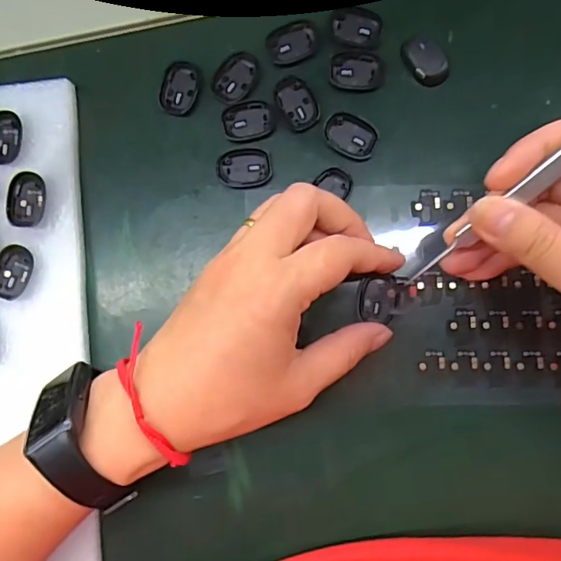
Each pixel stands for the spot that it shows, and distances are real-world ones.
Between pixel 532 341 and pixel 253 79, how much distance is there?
195 mm

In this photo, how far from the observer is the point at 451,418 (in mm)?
256

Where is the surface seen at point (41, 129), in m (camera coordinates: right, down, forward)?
(-0.124, -0.078, 0.268)

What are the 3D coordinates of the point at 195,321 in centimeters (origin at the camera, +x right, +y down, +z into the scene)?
(-3.4, 1.7, 20.9)

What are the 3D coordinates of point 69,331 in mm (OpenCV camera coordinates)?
(-107, 26, 261)

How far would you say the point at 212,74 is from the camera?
273 millimetres

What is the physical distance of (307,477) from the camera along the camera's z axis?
0.856 ft

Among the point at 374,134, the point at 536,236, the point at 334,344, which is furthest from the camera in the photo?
the point at 374,134

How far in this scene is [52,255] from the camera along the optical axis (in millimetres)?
263

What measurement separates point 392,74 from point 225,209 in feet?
0.366

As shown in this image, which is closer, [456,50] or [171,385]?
[171,385]

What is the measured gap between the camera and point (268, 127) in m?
0.269

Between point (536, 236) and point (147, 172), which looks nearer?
point (536, 236)

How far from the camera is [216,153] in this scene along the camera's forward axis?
0.892 ft

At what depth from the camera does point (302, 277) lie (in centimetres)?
20.5

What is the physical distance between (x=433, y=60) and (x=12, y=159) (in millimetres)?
222

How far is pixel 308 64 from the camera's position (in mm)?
269

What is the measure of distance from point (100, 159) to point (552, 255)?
221 millimetres

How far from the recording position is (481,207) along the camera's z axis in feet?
0.680

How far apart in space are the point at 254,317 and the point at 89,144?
0.149 meters

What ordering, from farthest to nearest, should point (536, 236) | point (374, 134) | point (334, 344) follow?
point (374, 134)
point (334, 344)
point (536, 236)

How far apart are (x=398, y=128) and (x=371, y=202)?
0.132ft
